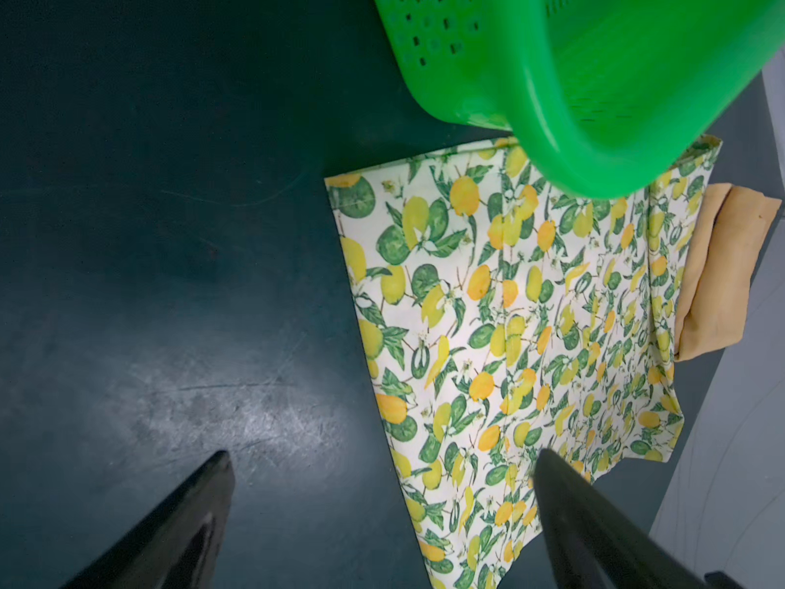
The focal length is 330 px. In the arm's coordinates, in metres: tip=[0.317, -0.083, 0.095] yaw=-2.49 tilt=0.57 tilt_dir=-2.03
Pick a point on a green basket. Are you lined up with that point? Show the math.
Green basket: at (644, 62)
Spot straight below the gripper: (293, 359)
Offset right in the image ≈ 0.147 m
Offset up in the image ≈ 0.130 m
Image right, in the arm's axes = (cos(yaw), sin(yaw)) = (cos(-2.49), sin(-2.49)) = (-0.795, -0.606)
Image up, in the arm's axes = (-sin(yaw), cos(yaw)) = (0.606, -0.795)
Move = offset right × image right + offset up × image up = 0.147 × (-0.795, -0.606) + 0.130 × (0.606, -0.795) = (-0.038, -0.192) m
New position = tip + move = (0.317, -0.083) + (-0.038, -0.192) = (0.279, -0.275) m
Length of the move = √((-0.038)² + (-0.192)²) = 0.196 m
Lined up (within 0.02 m)? 0.196 ≥ 0.02, so no
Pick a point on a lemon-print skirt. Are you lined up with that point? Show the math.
Lemon-print skirt: at (516, 285)
Spot straight below the gripper: (293, 359)
Offset right in the image ≈ 0.158 m
Offset up in the image ≈ 0.019 m
Image right, in the arm's axes = (cos(yaw), sin(yaw)) = (cos(-2.49), sin(-2.49)) = (-0.795, -0.606)
Image up, in the arm's axes = (-sin(yaw), cos(yaw)) = (0.606, -0.795)
Move = offset right × image right + offset up × image up = 0.158 × (-0.795, -0.606) + 0.019 × (0.606, -0.795) = (-0.114, -0.111) m
New position = tip + move = (0.317, -0.083) + (-0.114, -0.111) = (0.203, -0.194) m
Length of the move = √((-0.114)² + (-0.111)²) = 0.159 m
Lined up (within 0.02 m)? 0.159 ≥ 0.02, so no
